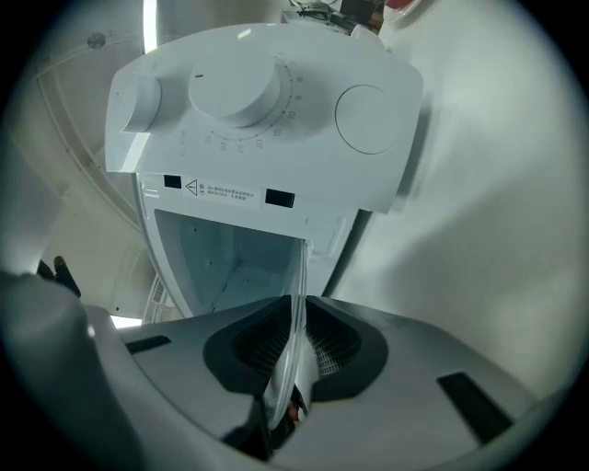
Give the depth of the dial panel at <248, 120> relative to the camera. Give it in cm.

Around 4.9 cm

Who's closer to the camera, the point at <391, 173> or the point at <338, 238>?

The point at <391, 173>

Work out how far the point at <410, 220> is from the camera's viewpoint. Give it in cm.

Around 7.3 cm

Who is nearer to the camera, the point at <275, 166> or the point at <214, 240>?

The point at <275, 166>

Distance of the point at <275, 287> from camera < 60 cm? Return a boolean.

True

